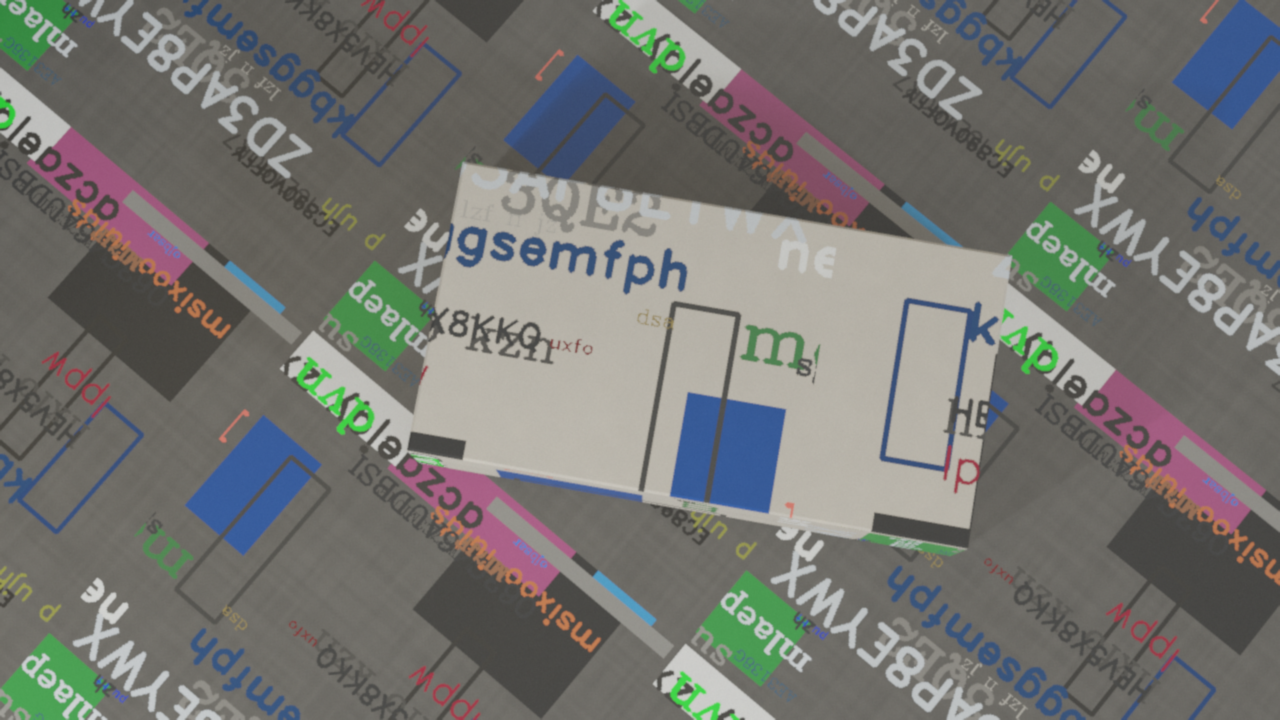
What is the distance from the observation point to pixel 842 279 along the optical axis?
62.5 cm

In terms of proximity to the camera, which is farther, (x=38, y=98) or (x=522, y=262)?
(x=38, y=98)

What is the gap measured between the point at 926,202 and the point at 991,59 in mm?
54

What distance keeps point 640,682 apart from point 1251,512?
20.3 cm

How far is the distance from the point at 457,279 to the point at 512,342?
2.6 cm

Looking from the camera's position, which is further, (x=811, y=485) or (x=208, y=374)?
(x=208, y=374)

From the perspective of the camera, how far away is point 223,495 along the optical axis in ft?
2.137

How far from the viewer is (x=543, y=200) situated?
62.9 cm

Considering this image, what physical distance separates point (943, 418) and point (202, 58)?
271 millimetres

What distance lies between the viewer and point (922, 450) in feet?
2.023

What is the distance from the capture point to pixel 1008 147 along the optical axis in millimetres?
670

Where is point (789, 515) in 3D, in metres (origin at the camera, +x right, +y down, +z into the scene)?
(0.045, 0.047, 0.614)

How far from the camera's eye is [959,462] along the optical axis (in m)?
0.616

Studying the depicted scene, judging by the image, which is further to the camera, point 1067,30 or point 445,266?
point 1067,30

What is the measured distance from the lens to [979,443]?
61.7 centimetres

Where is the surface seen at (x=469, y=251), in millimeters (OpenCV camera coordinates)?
(-52, -33, 626)

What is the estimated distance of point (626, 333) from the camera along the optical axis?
622mm

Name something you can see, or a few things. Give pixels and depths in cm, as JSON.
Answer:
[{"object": "box", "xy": [711, 359], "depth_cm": 62.1}]
